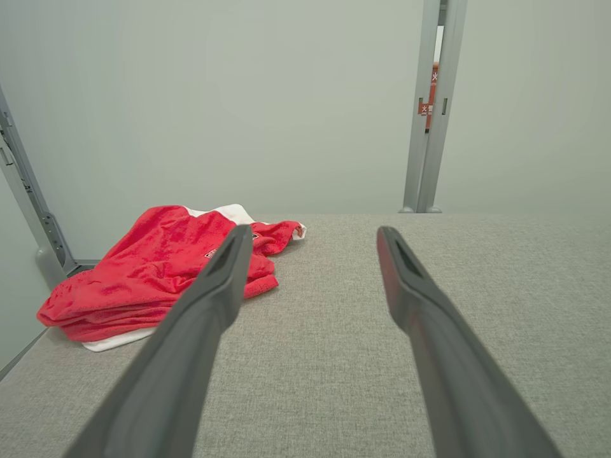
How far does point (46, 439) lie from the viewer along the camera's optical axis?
209 millimetres

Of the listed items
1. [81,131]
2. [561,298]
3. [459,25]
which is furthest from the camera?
[81,131]

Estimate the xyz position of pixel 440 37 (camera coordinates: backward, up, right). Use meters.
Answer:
(-0.611, 0.391, 0.276)

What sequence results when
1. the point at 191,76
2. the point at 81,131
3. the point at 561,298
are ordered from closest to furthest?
the point at 561,298 → the point at 191,76 → the point at 81,131

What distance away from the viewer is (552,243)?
37.7cm

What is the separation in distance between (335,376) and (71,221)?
3.068 feet

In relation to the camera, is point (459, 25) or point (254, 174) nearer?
point (459, 25)

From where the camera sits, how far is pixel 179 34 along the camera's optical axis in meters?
0.62

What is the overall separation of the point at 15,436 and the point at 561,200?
1019 millimetres

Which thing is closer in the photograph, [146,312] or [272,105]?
[146,312]

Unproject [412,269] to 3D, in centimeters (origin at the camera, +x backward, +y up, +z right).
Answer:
(-8.8, -1.1, 3.0)

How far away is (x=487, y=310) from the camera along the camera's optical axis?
283 mm

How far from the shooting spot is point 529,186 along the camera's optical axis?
73.7cm

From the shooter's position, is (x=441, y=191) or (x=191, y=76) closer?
(x=191, y=76)

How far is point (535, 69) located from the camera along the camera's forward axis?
61.7 centimetres

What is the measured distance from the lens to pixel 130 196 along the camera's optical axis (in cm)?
81.3

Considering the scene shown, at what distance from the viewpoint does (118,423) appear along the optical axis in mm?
51

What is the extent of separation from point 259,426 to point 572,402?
21.5 centimetres

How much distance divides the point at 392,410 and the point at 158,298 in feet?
0.70

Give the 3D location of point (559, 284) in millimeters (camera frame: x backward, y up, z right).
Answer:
(-307, -56, 255)

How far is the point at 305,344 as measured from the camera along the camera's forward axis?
26.3 centimetres

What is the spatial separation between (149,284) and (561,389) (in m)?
0.34

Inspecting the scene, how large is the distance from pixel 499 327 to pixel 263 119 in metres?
0.61
